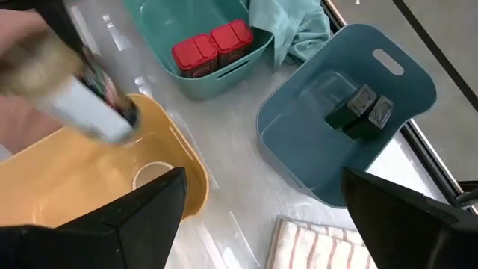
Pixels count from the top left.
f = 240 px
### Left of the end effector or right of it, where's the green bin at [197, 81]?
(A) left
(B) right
(A) left

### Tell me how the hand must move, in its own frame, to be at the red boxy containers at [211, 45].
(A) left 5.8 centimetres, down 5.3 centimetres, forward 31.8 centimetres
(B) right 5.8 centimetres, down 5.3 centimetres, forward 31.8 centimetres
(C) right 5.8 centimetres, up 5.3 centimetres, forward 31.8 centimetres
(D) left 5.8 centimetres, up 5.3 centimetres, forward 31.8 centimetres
(D) left 5.8 centimetres, up 5.3 centimetres, forward 31.8 centimetres

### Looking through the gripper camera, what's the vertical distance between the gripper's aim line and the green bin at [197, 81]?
Up 0.6 centimetres.

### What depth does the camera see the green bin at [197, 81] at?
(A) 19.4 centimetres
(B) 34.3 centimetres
(B) 34.3 centimetres

